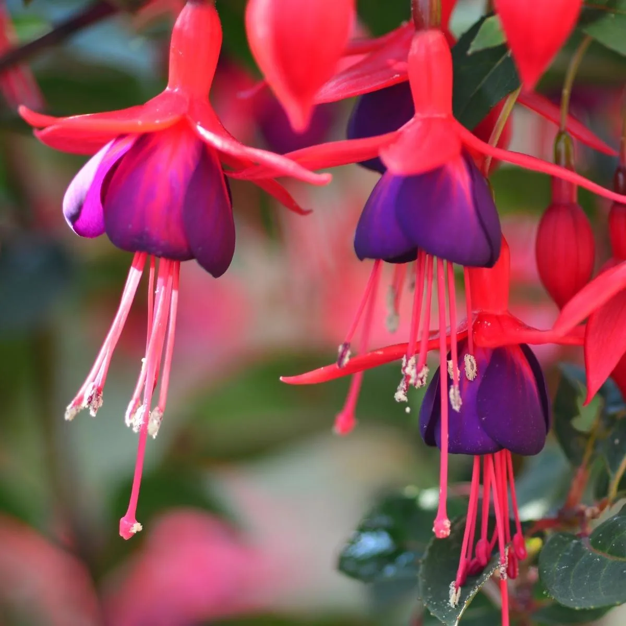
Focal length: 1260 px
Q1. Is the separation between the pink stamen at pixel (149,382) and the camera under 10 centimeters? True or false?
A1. false

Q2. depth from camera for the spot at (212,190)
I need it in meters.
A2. 0.169 meters

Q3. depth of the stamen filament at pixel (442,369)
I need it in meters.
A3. 0.171 meters

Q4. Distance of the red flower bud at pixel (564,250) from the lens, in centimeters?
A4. 18.8 centimeters

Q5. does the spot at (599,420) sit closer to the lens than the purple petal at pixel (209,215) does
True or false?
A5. false

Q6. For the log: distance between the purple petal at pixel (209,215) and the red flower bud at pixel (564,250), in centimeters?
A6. 5.5 centimeters

